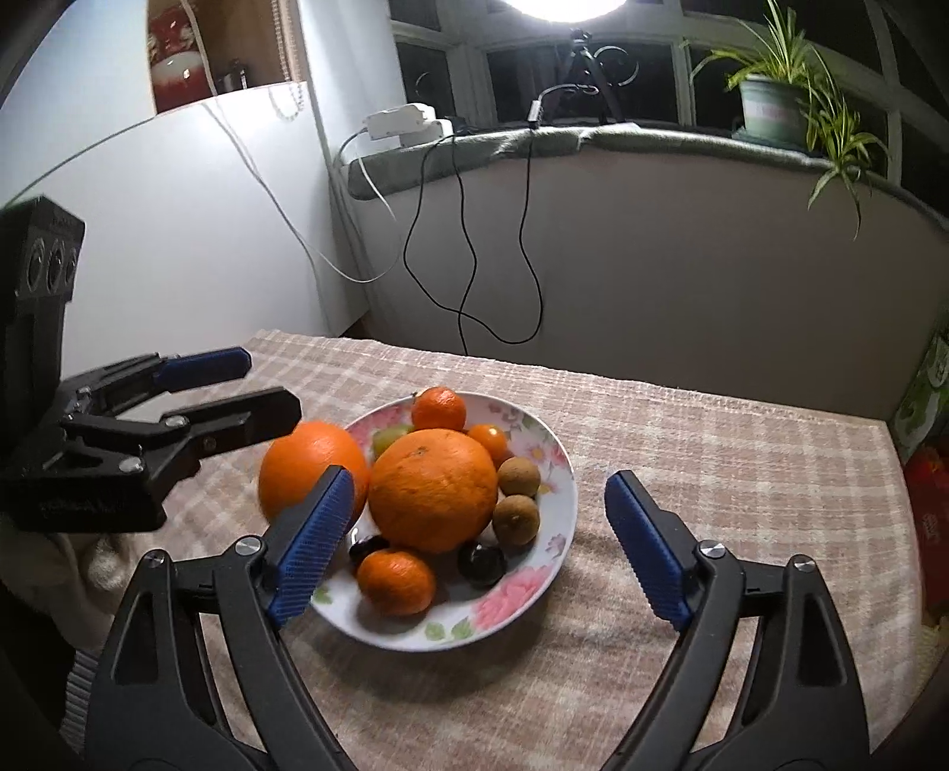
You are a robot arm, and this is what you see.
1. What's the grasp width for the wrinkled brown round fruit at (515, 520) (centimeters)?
2.4 cm.
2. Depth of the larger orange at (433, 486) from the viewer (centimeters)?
16.9 cm.
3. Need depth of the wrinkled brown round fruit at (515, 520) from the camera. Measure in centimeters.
17.1 cm.
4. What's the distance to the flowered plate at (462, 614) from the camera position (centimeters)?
15.2 cm.
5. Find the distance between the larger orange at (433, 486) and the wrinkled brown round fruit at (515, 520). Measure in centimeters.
4.5 cm.
